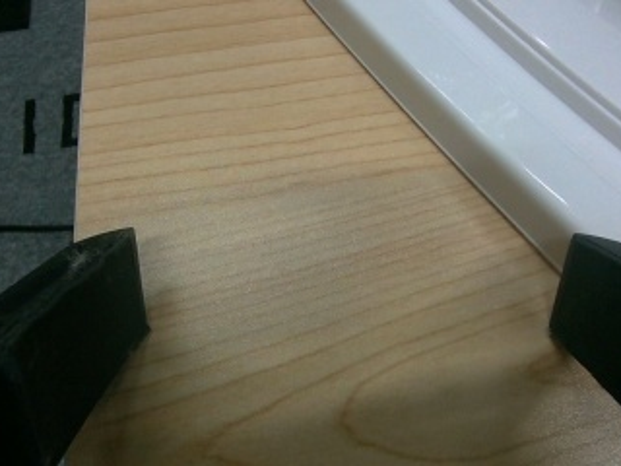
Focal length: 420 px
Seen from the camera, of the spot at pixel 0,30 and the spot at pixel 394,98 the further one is the spot at pixel 0,30.
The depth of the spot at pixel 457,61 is 12.1 centimetres.
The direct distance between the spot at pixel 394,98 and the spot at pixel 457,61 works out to 2.0 centimetres.
